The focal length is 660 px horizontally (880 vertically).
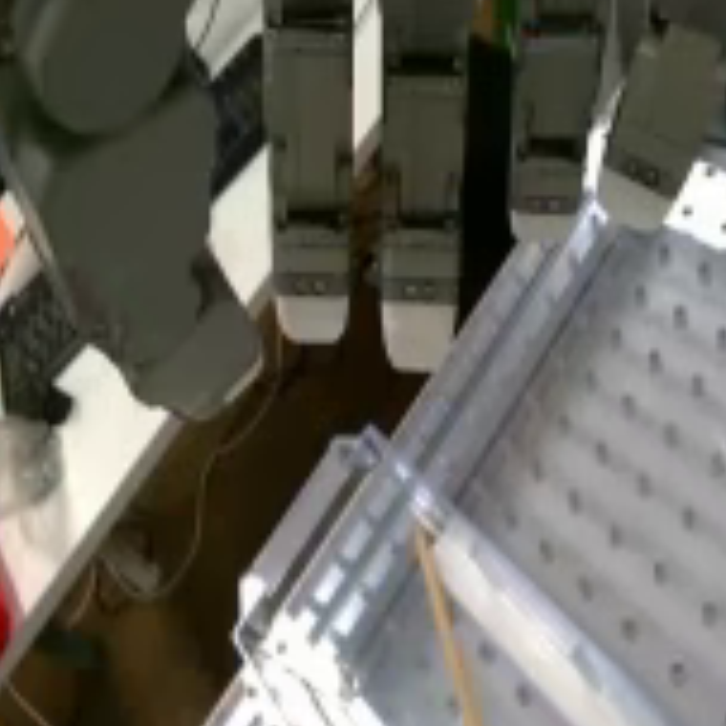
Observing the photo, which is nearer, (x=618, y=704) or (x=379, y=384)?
(x=618, y=704)

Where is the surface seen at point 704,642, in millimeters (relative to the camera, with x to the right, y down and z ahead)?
(162, 100, 305)

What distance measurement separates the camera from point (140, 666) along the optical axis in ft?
5.063

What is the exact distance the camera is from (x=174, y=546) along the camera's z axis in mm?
1662

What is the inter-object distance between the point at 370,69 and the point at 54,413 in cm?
50.7

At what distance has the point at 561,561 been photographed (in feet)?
1.179

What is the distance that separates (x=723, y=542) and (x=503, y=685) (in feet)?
0.406

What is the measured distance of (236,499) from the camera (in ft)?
5.408

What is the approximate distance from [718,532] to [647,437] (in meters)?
0.057

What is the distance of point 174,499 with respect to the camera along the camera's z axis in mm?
1745

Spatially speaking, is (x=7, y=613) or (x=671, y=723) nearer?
(x=671, y=723)

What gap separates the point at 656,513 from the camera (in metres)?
0.344

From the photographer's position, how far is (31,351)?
84.0 centimetres

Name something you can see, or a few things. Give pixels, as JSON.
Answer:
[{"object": "clear container", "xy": [637, 699]}, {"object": "chopstick", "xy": [465, 680]}]

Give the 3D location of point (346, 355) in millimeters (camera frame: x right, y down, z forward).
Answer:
(-41, -15, 1689)

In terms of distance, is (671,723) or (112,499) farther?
(112,499)

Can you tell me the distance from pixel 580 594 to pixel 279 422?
1390mm

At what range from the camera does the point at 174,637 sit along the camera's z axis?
153.9 centimetres
